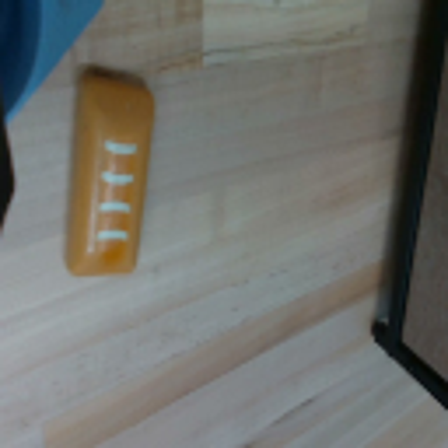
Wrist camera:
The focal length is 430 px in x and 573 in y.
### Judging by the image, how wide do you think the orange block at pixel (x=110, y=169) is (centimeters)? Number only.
5.2

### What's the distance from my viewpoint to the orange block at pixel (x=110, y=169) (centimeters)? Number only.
31.3

